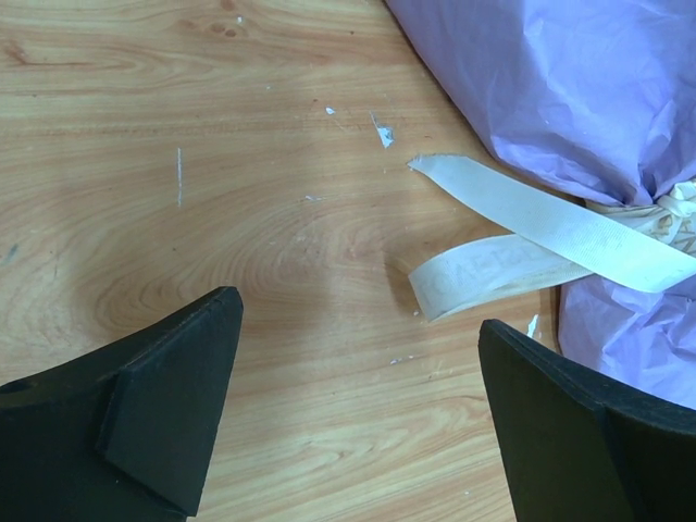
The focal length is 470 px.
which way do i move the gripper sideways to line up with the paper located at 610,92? Right.
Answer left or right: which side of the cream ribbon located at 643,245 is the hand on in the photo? Left.
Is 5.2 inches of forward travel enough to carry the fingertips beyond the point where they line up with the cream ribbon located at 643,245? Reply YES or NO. YES.
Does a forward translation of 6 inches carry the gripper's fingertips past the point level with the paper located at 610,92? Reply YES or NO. YES.
